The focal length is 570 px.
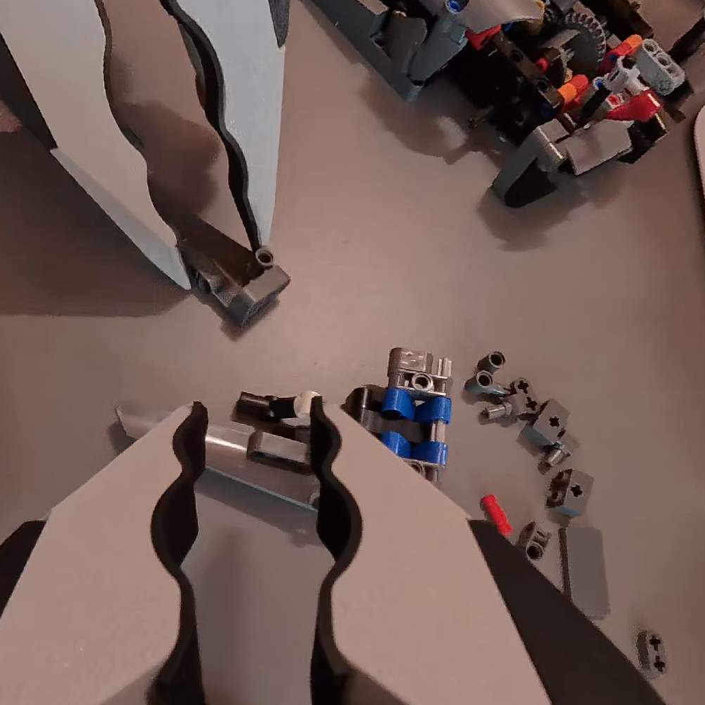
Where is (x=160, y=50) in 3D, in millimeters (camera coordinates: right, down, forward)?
(-84, -122, 254)

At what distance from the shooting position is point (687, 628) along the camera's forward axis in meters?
0.224

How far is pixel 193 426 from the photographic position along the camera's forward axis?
117mm

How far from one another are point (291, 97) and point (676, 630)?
0.870 ft

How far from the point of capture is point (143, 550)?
78 millimetres

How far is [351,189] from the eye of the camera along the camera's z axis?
0.843ft

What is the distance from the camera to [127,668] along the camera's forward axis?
0.194 ft

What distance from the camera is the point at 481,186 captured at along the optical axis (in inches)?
11.01

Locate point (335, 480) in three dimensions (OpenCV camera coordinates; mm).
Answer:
(-4, 24, 101)

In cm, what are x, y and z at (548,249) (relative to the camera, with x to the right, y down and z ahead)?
(8.0, -3.9, 27.7)

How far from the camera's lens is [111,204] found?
0.179 meters

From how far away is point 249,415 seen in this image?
0.663ft

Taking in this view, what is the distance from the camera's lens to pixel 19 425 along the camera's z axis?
174 millimetres
